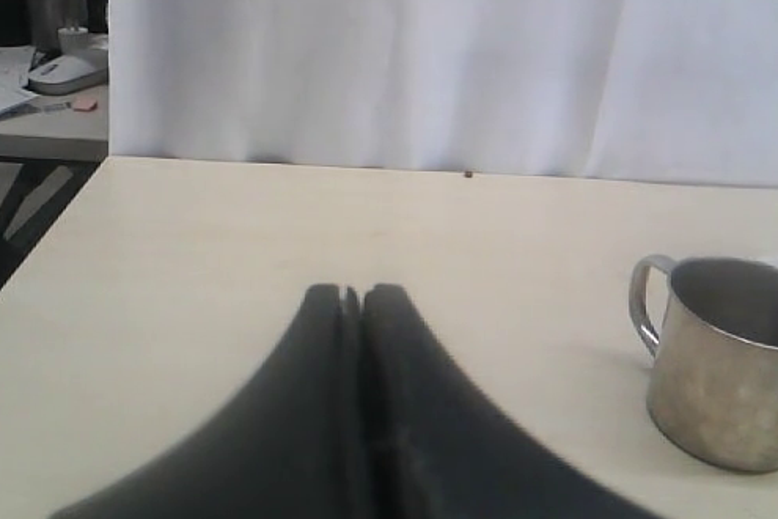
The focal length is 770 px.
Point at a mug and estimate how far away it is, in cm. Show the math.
Location: (744, 409)
Opposite edges: (680, 447), (754, 263)
Apparent size = sqrt((754 - 680)**2 + (447 - 263)**2) = 198 px
True size ~ 10.6 cm
Depth = focal length * true size / apparent size = 770 * 10.6 / 198 = 41.2 cm
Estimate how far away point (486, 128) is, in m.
0.688
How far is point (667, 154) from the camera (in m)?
0.696
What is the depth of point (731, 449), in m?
0.393
